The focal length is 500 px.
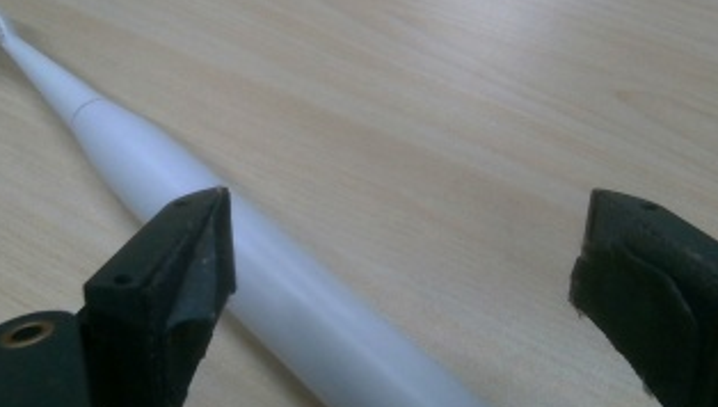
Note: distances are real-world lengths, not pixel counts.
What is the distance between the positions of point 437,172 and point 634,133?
0.081 m

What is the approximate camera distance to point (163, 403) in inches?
2.68

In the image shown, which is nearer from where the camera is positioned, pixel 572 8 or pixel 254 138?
pixel 254 138

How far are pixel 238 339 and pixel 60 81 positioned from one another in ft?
0.382

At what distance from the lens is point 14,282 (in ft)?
0.500

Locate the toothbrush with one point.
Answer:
[282, 273]

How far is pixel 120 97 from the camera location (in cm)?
18.9

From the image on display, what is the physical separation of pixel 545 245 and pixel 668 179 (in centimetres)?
5.8

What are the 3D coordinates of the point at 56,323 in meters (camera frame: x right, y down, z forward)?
(-0.039, 0.015, 0.063)

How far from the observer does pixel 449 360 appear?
0.480 feet

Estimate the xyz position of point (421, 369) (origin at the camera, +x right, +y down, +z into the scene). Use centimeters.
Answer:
(1.6, 4.1, 12.5)

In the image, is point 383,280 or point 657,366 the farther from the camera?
point 383,280

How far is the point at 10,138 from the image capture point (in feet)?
0.583

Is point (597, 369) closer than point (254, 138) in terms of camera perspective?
Yes

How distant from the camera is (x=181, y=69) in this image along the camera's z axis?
0.645ft

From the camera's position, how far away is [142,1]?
0.706ft

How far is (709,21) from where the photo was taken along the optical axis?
8.80 inches

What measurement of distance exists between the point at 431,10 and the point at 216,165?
11.9 centimetres
